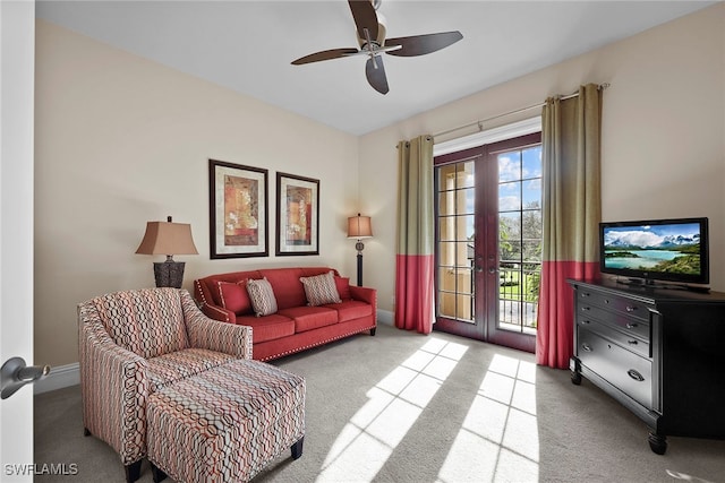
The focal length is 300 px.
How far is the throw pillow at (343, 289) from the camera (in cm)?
399.4
